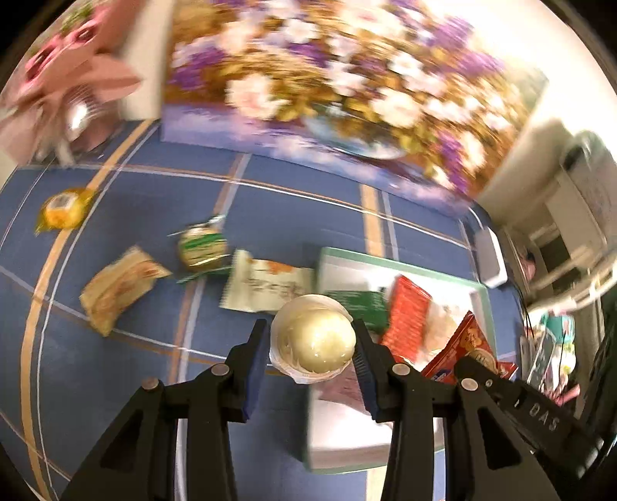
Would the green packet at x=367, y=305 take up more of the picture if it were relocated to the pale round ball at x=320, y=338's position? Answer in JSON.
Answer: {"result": "yes"}
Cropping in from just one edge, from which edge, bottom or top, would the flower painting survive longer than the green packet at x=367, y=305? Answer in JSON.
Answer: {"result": "bottom"}
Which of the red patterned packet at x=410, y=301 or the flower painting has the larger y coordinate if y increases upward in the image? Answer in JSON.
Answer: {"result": "the flower painting"}
